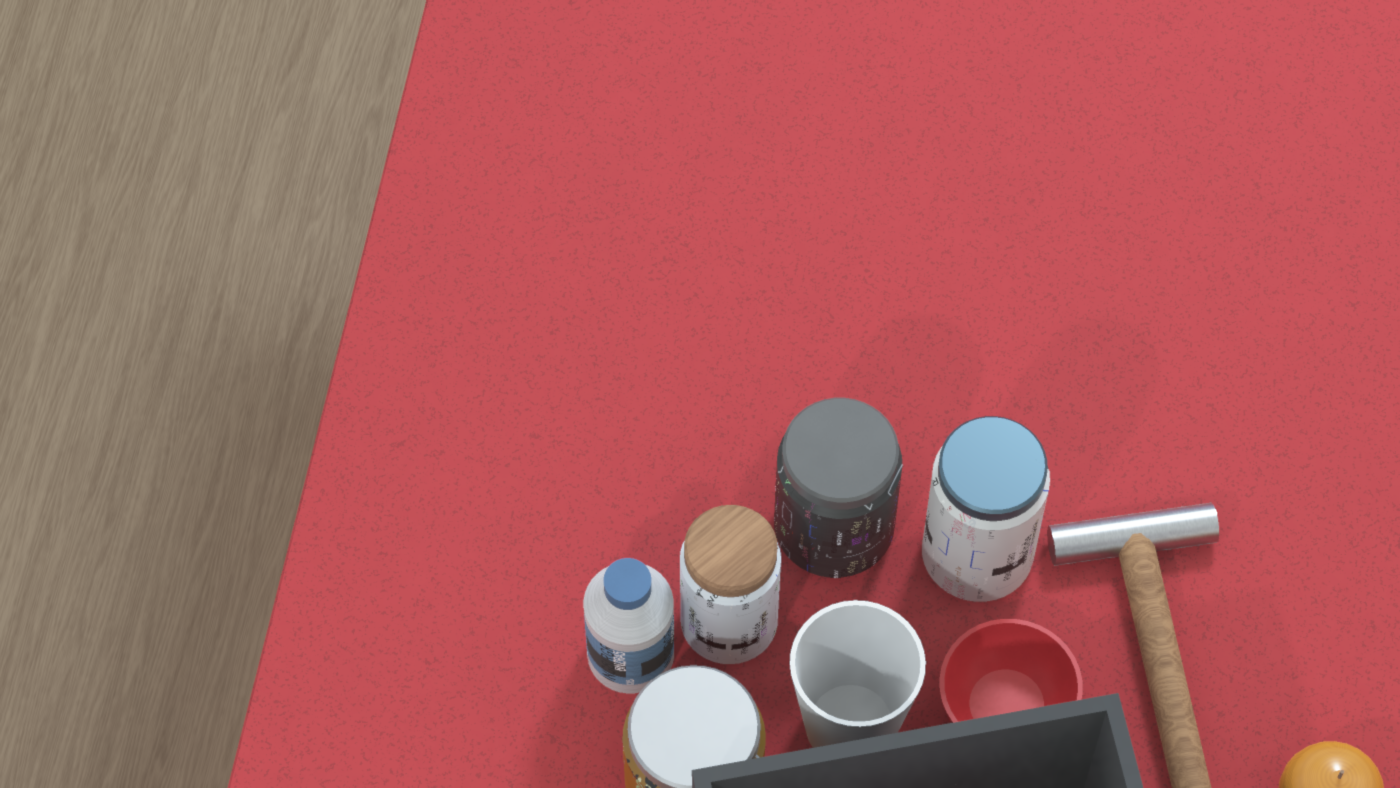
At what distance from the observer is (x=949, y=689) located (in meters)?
2.201

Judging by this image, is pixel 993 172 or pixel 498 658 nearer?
pixel 498 658

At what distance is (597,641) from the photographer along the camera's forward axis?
2163 millimetres

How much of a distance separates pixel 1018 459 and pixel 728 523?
0.187m

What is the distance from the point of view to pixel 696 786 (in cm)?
201.3

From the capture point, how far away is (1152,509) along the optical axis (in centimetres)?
228.1

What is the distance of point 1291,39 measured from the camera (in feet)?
8.030

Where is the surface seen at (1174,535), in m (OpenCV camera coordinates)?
(0.313, 0.093, 2.247)

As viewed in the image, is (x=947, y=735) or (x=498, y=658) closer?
(x=947, y=735)

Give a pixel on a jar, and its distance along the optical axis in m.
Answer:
(689, 727), 2.106 m

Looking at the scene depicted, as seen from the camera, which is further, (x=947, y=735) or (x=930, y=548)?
(x=930, y=548)

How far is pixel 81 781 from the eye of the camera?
118.00 inches

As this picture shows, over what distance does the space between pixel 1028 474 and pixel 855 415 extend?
120mm

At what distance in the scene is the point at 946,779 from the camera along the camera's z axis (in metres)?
2.090

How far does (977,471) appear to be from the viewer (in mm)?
2139

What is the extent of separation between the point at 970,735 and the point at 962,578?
20.6cm

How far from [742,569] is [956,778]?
0.608ft

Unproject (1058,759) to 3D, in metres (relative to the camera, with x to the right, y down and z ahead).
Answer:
(0.221, 0.225, 2.097)
